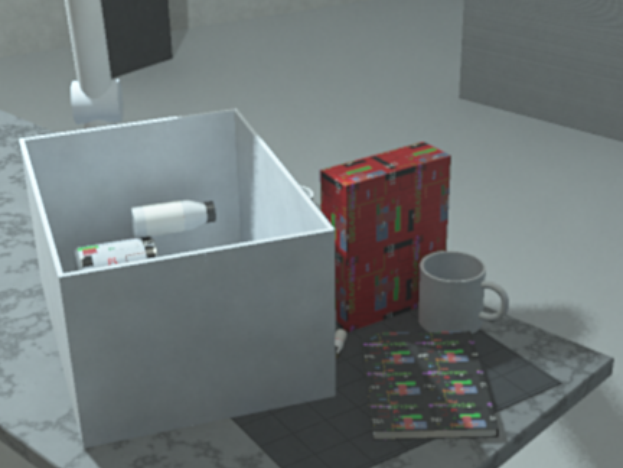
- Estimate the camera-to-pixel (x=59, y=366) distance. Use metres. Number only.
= 1.37
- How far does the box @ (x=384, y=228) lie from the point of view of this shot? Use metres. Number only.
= 1.39
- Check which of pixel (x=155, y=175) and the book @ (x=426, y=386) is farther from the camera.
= pixel (x=155, y=175)
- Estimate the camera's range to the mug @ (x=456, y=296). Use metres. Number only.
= 1.39
